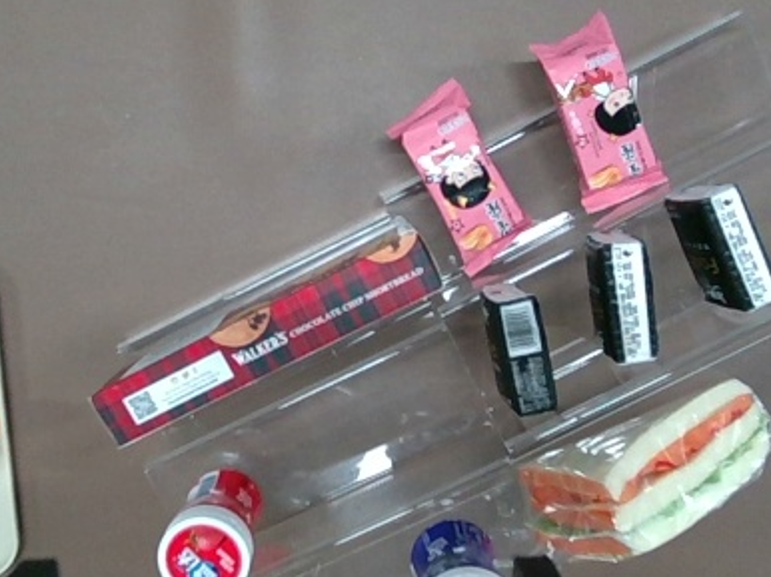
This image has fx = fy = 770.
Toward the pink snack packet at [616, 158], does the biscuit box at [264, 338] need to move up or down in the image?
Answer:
up
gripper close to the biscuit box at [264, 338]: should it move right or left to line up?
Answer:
left
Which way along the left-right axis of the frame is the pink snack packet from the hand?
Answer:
right
